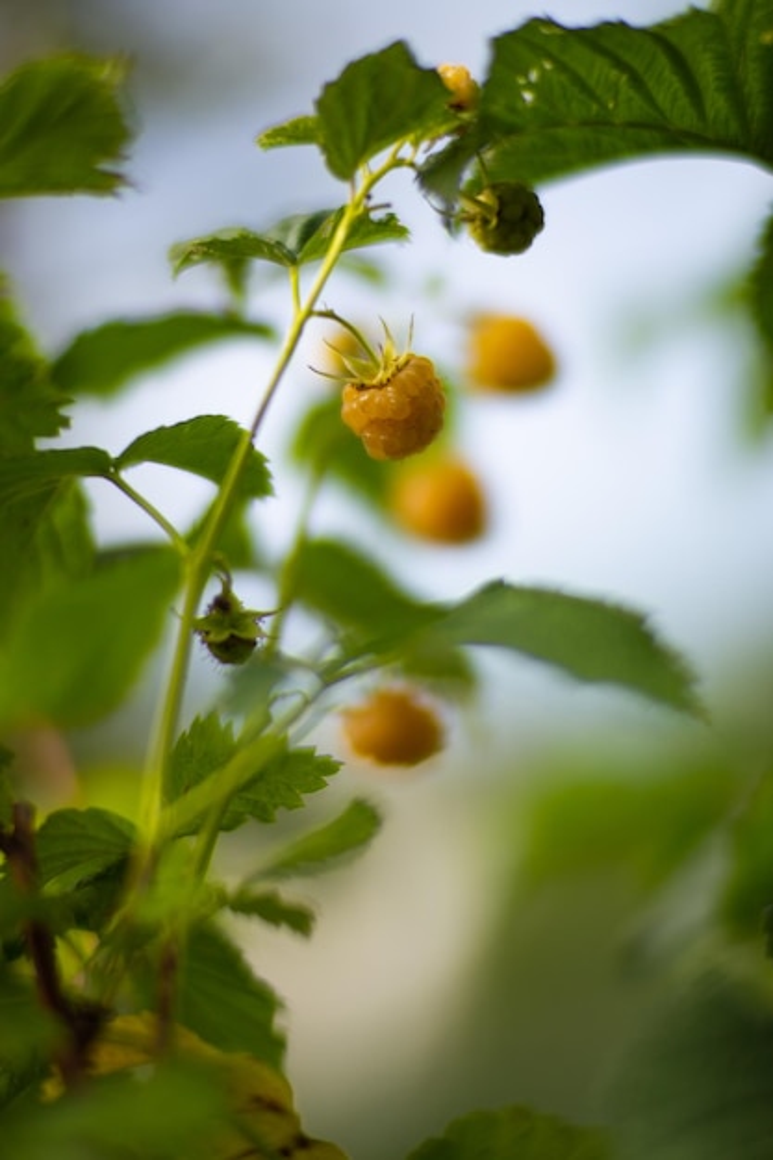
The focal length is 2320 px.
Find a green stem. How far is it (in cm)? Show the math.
Pixel: (151, 512)
Edges: (106, 475), (188, 551)
Size in pixels = √((188 - 106)² + (551 - 475)²) = 112 px
Real size ≈ 1.9 cm
Depth = focal length · real size / size in pixels = 2320 · 1.9 / 112 = 39.4 cm
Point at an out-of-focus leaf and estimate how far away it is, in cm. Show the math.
Pixel: (143, 347)
Edges: (52, 373), (264, 323)
Size in pixels = √((264 - 52)² + (373 - 323)²) = 218 px
Real size ≈ 4.7 cm
Depth = focal length · real size / size in pixels = 2320 · 4.7 / 218 = 50.0 cm
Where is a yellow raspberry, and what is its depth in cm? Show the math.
Pixel: (395, 408)
Edges: (360, 438), (436, 375)
Size in pixels = √((436 - 360)² + (438 - 375)²) = 99 px
Real size ≈ 1.7 cm
Depth = focal length · real size / size in pixels = 2320 · 1.7 / 99 = 39.8 cm
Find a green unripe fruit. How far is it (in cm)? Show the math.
Pixel: (505, 217)
Edges: (464, 221), (544, 214)
Size in pixels = √((544 - 464)² + (221 - 214)²) = 80 px
Real size ≈ 1.3 cm
Depth = focal length · real size / size in pixels = 2320 · 1.3 / 80 = 37.7 cm
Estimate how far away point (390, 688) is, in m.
0.518
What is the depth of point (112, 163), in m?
0.406
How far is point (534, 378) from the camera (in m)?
0.613
